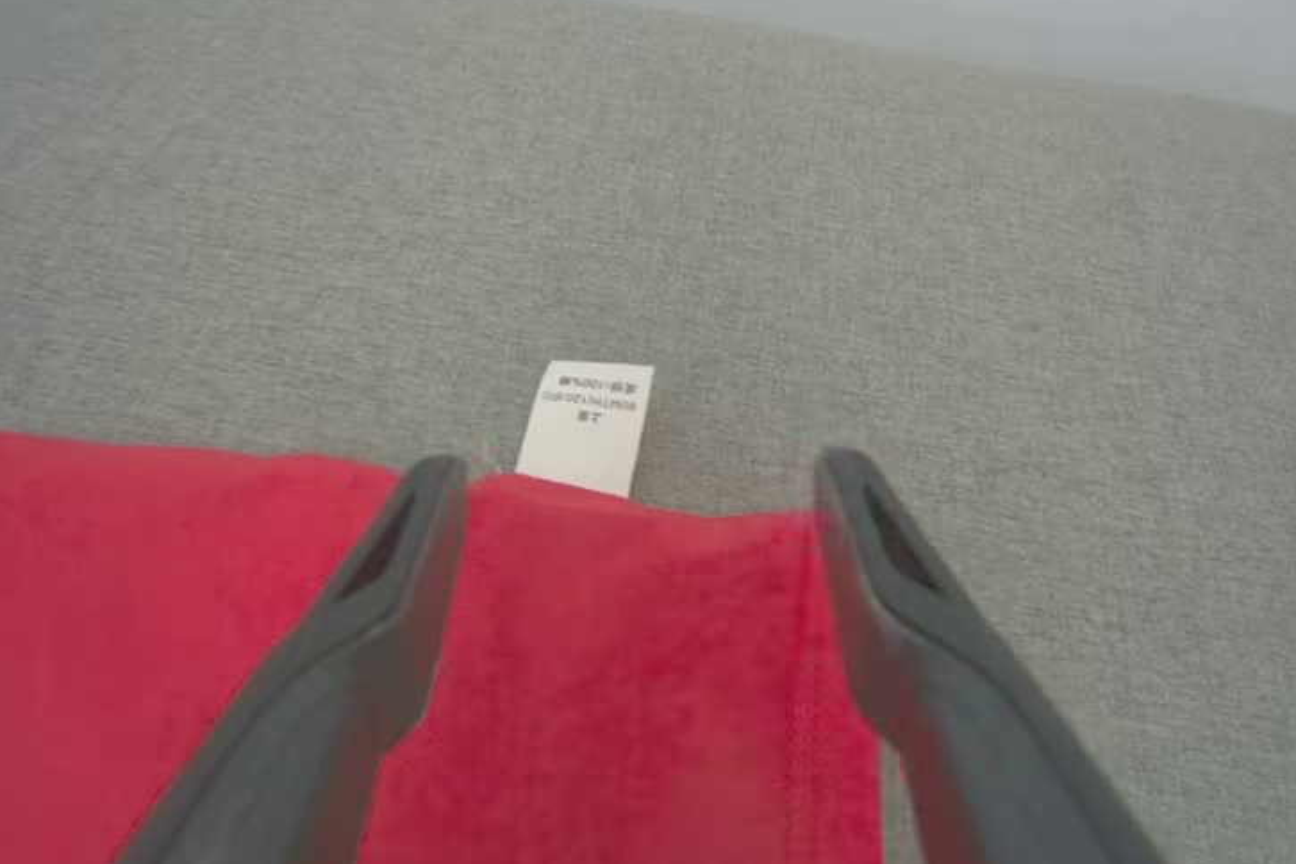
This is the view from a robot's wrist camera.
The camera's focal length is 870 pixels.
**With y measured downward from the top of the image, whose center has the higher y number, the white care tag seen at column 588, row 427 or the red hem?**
the red hem

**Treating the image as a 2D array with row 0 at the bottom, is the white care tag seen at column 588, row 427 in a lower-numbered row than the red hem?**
no

